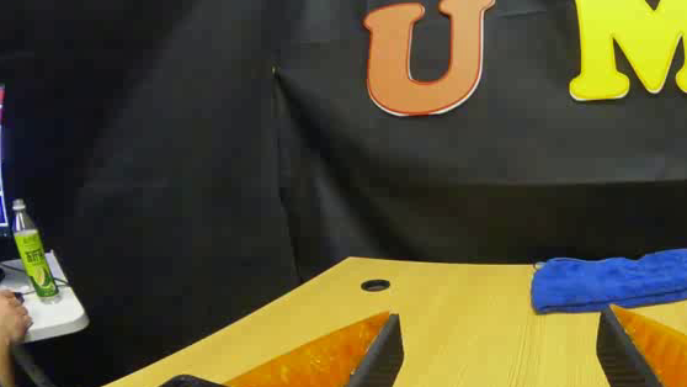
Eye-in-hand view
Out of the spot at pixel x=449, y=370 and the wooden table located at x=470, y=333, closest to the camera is the spot at pixel x=449, y=370.
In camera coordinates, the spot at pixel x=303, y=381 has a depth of 9.7 cm.
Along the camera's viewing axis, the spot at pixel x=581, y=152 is 56.6 cm out.
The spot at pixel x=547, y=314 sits 46.5 cm from the camera.
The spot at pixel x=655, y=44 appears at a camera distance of 45.8 cm.
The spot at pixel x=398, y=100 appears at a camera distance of 76.6 cm.
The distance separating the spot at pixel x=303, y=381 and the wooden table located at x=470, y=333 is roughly 43.1 cm.
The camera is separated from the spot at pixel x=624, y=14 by 48.2 cm.
